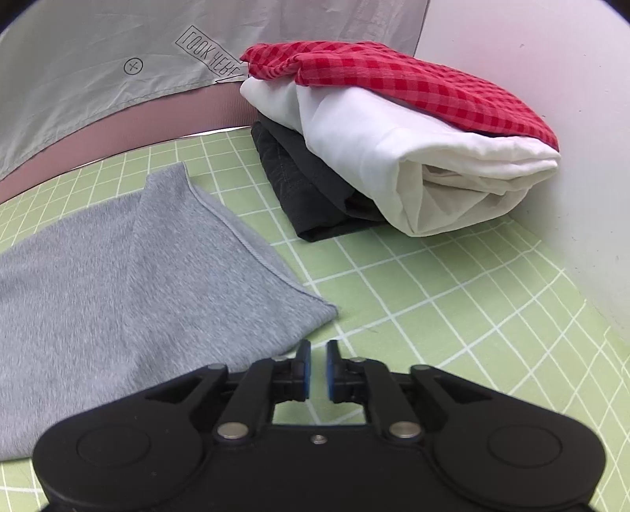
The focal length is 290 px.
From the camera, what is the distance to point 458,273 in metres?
0.234

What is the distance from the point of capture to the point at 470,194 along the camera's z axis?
21.6cm

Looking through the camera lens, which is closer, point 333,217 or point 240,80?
point 333,217

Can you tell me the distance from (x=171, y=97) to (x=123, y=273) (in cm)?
29.9

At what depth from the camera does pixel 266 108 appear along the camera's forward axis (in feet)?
0.906

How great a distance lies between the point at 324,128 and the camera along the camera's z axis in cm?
16.9

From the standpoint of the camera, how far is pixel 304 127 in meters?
0.194

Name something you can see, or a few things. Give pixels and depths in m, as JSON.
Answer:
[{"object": "mat", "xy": [433, 295], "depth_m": 0.214}, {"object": "grey garment", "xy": [117, 275], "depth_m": 0.188}, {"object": "white wall", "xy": [551, 117], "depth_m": 0.216}]

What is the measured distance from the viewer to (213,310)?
17.5 centimetres

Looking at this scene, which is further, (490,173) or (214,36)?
(214,36)

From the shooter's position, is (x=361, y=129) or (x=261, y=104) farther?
(x=261, y=104)

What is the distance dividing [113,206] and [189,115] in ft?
0.658

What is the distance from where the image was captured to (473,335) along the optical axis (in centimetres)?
19.2

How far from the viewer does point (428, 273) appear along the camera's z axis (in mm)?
230

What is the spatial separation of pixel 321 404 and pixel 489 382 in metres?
0.115

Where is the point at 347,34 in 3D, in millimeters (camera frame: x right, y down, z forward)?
(42, -387, 359)

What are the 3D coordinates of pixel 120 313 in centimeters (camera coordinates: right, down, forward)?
(-14.0, 2.9, 16.7)

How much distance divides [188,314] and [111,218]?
0.160m
